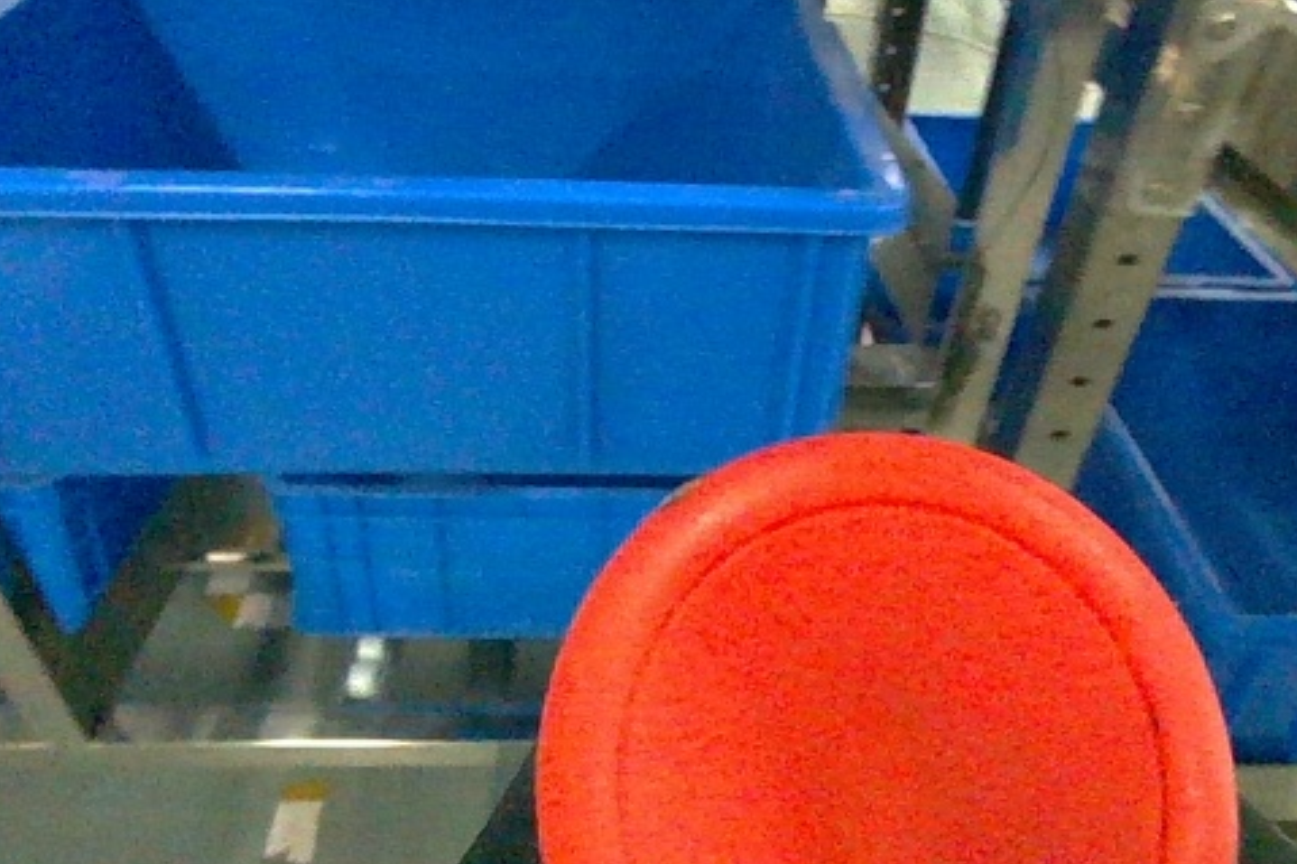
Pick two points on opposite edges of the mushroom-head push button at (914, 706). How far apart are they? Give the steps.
Physical span ≈ 4.1 cm
Opposite edges: (545, 706), (1219, 706)
Apparent span = 1219 - 545 = 674 px
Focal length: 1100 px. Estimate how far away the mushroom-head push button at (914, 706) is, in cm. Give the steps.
Depth = focal length × physical span / apparent span = 1100 × 4.1 / 674 = 6.7 cm
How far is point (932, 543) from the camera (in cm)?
6.7
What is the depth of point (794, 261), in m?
0.46
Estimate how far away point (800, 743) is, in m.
0.07
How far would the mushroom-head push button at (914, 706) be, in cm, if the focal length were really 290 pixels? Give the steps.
Depth = focal length × physical span / apparent span = 290 × 4.1 / 674 = 1.8 cm
